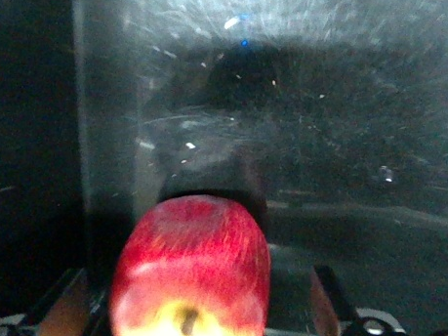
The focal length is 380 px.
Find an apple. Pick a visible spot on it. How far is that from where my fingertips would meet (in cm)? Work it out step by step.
Where the fingertips would meet: pixel (201, 275), depth ≈ 16.4 cm
Apple: pixel (190, 283), depth ≈ 13.8 cm
Forward = object depth − fingertip depth = 13.8 − 16.4 = -2.6 cm
Right of the fingertips ≈ -0.2 cm
Down from the fingertips ≈ -0.7 cm
Straight-line distance = √(forward² + right² + down²) = √((-2.6)² + (-0.2)² + (-0.7)²) = 2.7 cm
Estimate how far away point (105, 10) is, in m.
0.17
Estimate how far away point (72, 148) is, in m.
0.18
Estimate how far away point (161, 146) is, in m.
0.19
